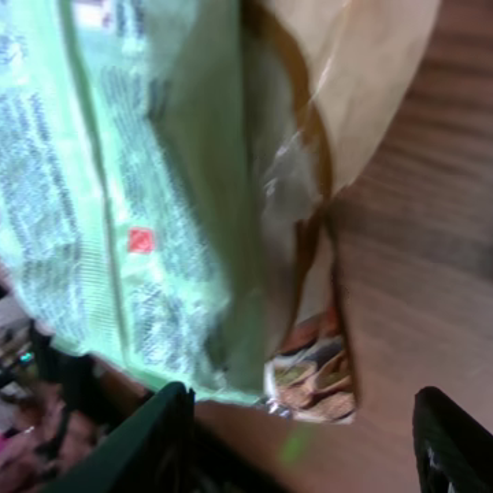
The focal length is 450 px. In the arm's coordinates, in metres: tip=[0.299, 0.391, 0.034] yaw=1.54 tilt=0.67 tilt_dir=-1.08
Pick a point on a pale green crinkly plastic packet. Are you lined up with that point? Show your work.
Pale green crinkly plastic packet: pixel (141, 62)
Spot straight below the gripper: (401, 289)
Gap right in the picture ≈ -0.035 m
Gap up in the picture ≈ 0.064 m
Picture right, in the arm's axes = (cos(yaw), sin(yaw)) = (cos(1.54), sin(1.54)) = (0.031, 1.000)
Picture up, in the arm's axes = (-sin(yaw), cos(yaw)) = (-1.000, 0.031)
Move = gap right * picture right + gap up * picture up = -0.035 * (0.031, 1.000) + 0.064 * (-1.000, 0.031) = (-0.065, -0.033) m
Goal = tip + move = (0.299, 0.391) + (-0.065, -0.033) = (0.234, 0.358) m
Length of the move = sqrt((-0.065)^2 + (-0.033)^2) = 0.073 m
Lined up (within 0.02 m)? 0.073 >= 0.02, so no
